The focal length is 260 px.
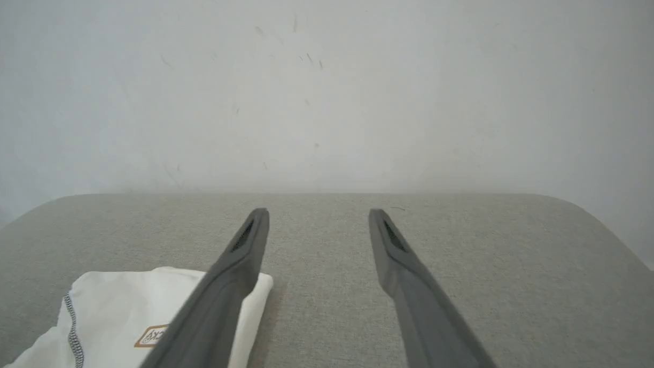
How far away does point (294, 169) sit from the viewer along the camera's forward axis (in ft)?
1.922

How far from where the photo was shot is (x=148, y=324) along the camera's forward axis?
9.65 inches

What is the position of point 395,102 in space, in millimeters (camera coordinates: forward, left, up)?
(472, -122, 144)

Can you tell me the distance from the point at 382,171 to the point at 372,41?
24.8 centimetres

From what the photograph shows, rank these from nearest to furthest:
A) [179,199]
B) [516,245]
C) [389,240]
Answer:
[389,240], [516,245], [179,199]

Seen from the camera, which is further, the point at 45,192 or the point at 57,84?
the point at 45,192

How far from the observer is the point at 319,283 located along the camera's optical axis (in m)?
0.291

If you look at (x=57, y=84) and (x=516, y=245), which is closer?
(x=516, y=245)

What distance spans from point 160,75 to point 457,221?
591 mm

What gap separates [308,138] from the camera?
1.767ft

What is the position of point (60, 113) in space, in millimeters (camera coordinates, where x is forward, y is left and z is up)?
(595, 643, 171)

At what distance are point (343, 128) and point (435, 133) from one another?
17.2 cm

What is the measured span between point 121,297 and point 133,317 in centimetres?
3.2

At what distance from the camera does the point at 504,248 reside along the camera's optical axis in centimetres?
32.4

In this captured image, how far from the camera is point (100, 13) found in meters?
0.451

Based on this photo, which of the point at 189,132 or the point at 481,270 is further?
the point at 189,132

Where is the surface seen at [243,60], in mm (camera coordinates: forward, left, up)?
(467, 149, 221)

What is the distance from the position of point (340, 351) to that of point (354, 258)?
10.9 centimetres

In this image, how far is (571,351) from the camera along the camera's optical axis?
0.218m

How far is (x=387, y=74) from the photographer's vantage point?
17.59 inches

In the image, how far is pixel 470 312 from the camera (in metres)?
0.253

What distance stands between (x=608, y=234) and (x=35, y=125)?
119.1 cm

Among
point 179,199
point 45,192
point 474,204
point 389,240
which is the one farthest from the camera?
point 45,192
